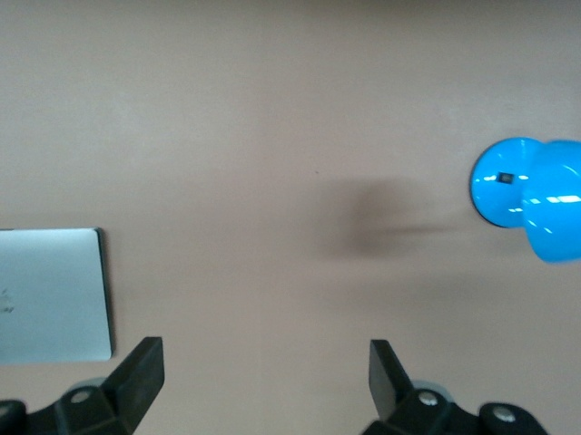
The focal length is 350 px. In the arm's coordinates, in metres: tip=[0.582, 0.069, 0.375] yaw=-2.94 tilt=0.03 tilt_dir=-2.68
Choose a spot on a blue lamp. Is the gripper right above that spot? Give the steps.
Blue lamp: pixel (531, 193)
Spot straight below the gripper: (277, 231)
Gap right in the image ≈ 0.235 m
Gap up in the image ≈ 0.063 m
Image right, in the arm's axes = (cos(yaw), sin(yaw)) = (cos(-2.94), sin(-2.94)) = (-0.980, -0.200)
Image up, in the arm's axes = (-sin(yaw), cos(yaw)) = (0.200, -0.980)
Move = gap right × image right + gap up × image up = 0.235 × (-0.980, -0.200) + 0.063 × (0.200, -0.980) = (-0.218, -0.109) m
Target = tip + move = (0.582, 0.069) + (-0.218, -0.109) = (0.364, -0.040) m
Distance to move = √((-0.218)² + (-0.109)²) = 0.244 m
Lined up (within 0.02 m)? 0.244 ≥ 0.02, so no
